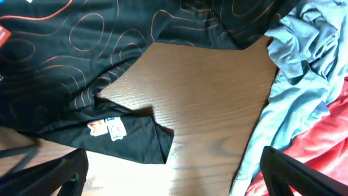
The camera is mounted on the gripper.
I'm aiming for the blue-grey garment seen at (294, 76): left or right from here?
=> Right!
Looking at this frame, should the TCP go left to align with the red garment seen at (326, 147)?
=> No
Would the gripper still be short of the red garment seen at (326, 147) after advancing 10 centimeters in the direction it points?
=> Yes
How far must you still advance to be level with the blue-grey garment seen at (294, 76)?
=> 183 millimeters along the approach axis.
